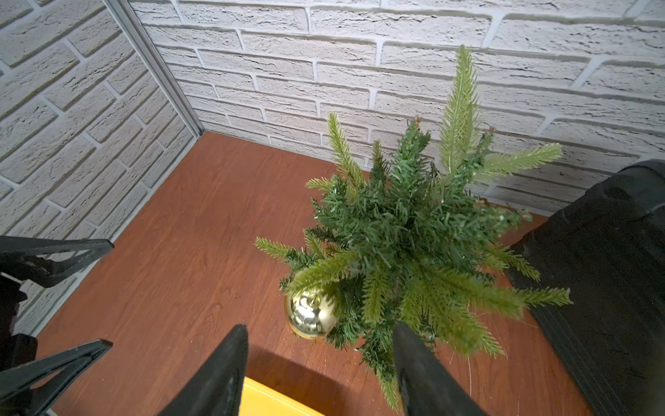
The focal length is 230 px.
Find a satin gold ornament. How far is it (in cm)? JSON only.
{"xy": [310, 318], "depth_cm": 21.8}
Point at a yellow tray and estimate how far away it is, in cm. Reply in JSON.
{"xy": [262, 402], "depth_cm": 41.8}
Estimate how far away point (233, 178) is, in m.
0.671
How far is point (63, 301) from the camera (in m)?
0.545
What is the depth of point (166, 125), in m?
0.703
